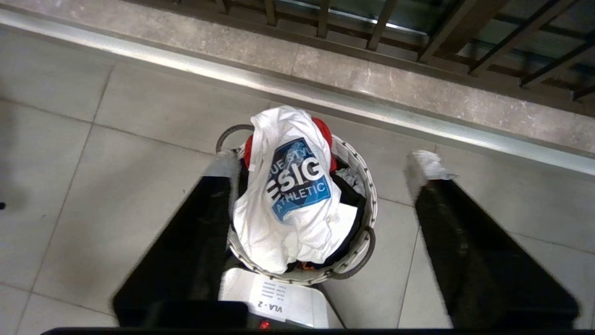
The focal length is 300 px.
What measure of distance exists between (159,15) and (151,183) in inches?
21.13

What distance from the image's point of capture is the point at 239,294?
0.732 metres

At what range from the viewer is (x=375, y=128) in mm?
1055

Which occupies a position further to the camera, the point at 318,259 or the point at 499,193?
the point at 499,193

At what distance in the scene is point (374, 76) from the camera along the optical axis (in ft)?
2.599

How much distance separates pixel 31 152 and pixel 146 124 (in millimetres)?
429

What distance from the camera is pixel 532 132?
771mm

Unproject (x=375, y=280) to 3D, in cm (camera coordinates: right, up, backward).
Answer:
(24.8, -36.1, -98.1)

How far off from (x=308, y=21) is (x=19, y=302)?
4.317 ft

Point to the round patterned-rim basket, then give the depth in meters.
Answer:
(362, 195), 0.734 meters

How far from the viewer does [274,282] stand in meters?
0.751

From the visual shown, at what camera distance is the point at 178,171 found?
41.07 inches

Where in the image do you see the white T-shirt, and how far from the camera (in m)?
(297, 186), 0.606 m

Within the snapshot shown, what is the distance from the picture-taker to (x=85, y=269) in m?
1.031

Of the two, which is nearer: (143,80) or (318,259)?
(318,259)

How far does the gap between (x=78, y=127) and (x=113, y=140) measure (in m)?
0.139

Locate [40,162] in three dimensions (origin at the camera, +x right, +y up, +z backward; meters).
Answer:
(-0.923, 0.024, -1.065)

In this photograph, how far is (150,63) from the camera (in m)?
1.038

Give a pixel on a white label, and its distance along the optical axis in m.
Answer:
(274, 303), 0.727 m
